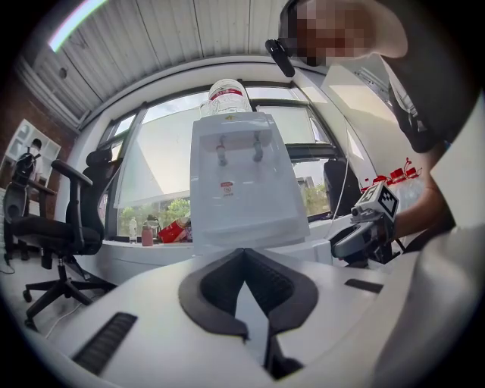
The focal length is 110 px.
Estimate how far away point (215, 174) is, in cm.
31.7
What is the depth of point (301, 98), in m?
1.32
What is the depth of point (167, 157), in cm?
105.0
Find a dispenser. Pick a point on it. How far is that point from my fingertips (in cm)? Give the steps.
Where the fingertips would meet: pixel (249, 245), depth ≈ 11.0 cm
Dispenser: pixel (243, 182), depth ≈ 31.6 cm
Forward = object depth − fingertip depth = 31.6 − 11.0 = 20.6 cm
Right of the fingertips ≈ -0.4 cm
Down from the fingertips ≈ -8.4 cm
Straight-line distance = √(forward² + right² + down²) = √(20.6² + (-0.4)² + (-8.4)²) = 22.3 cm
